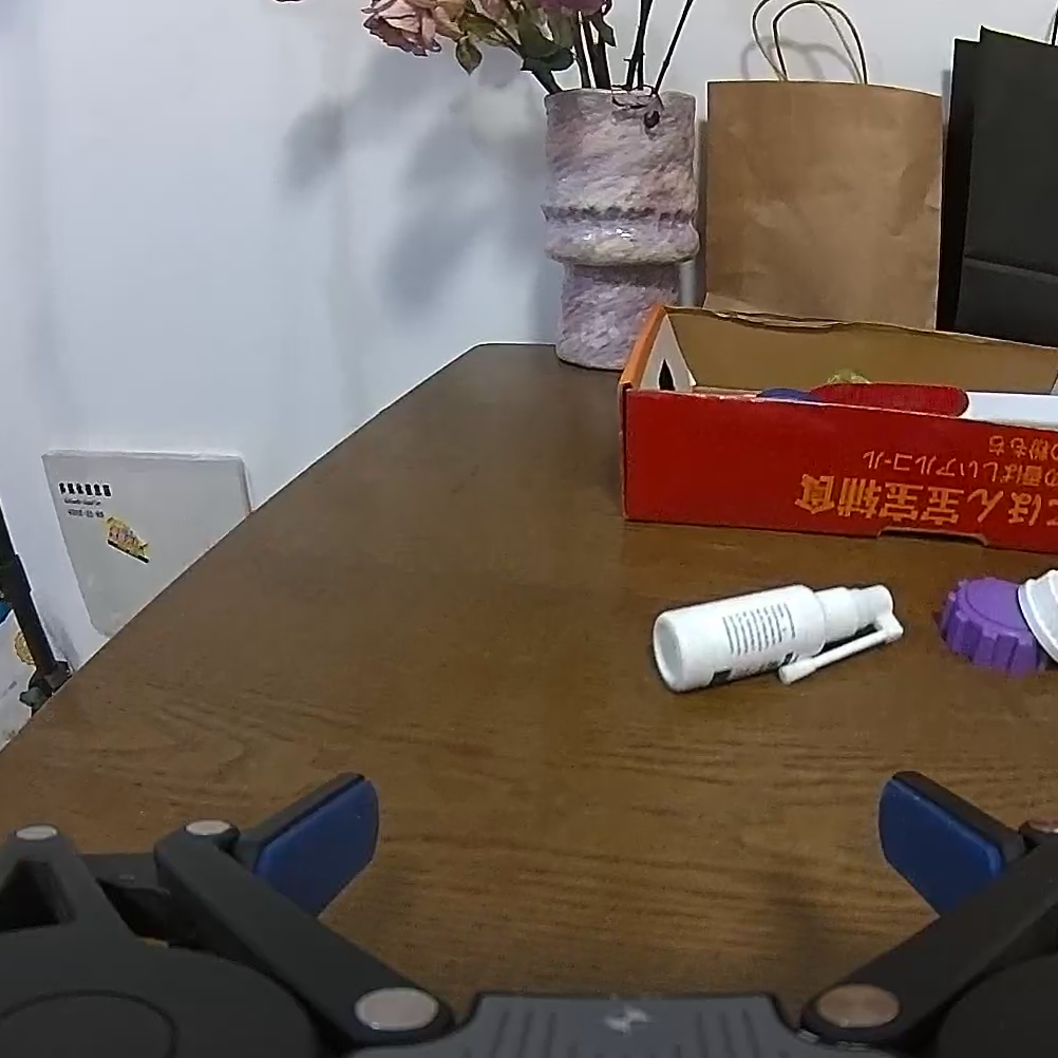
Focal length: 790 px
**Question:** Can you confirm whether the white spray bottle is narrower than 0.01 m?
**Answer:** no

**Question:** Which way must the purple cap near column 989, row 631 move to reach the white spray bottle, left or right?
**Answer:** left

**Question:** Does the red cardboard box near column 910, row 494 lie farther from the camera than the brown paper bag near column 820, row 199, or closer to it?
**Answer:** closer

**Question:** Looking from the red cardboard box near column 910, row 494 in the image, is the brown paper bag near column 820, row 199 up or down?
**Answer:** up

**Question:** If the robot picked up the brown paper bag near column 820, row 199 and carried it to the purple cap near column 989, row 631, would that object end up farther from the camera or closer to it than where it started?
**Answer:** closer

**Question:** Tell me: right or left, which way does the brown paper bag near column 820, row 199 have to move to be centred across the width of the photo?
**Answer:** left

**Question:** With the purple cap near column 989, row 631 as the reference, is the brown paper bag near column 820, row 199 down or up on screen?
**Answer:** up

